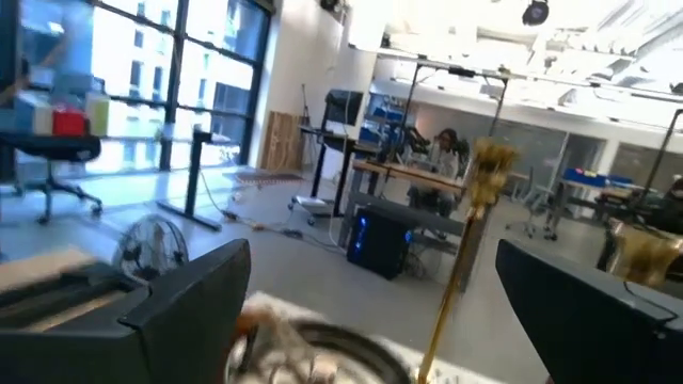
Checking: how far is the spot at (x=356, y=171) from my camera right now? (in meters) -> approx. 3.26 meters
Compare the spot at (x=143, y=85) with the spot at (x=515, y=305): which one is closer to the camera? -> the spot at (x=515, y=305)
Depth estimate for the spot at (x=229, y=110), please. (in meters) -> approx. 5.02 meters
Along the optical axis, what's the offset from the spot at (x=542, y=82) to the spot at (x=323, y=50)? (in meters) -> approx. 1.04 meters
Guess how far the spot at (x=474, y=308) is from the lens. (in meters) -> approx. 2.72 meters
Find the real distance, not the image one, between the spot at (x=474, y=308) and the spot at (x=515, y=305). (in meters) -> approx. 2.92 meters
Measure how far the spot at (x=143, y=85) and the spot at (x=356, y=171) are from each other. (in meters) -> approx. 2.58 meters
